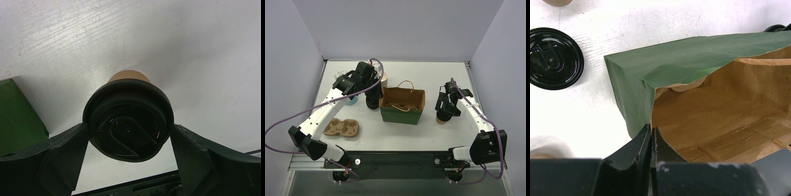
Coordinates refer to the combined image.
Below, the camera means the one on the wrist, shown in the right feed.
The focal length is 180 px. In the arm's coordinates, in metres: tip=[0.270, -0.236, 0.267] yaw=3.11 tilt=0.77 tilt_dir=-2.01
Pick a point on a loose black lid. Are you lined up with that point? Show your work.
Loose black lid: at (549, 58)
Going straight down, the gripper lands at: (640, 119)
Gap right in the image ≈ -0.105 m
Gap up in the image ≈ 0.070 m
Image right, in the arm's axes = (cos(yaw), sin(yaw)) = (cos(3.11), sin(3.11)) = (-1.000, 0.032)
Image up, in the arm's axes = (-sin(yaw), cos(yaw)) = (-0.032, -1.000)
Move = gap right × image right + gap up × image up = -0.105 × (-1.000, 0.032) + 0.070 × (-0.032, -1.000) = (0.103, -0.073) m
New position = tip + move = (0.270, -0.236) + (0.103, -0.073) = (0.373, -0.309) m
Distance to move = √(0.103² + (-0.073)²) = 0.126 m
Lined up (within 0.02 m)? 0.126 ≥ 0.02, so no
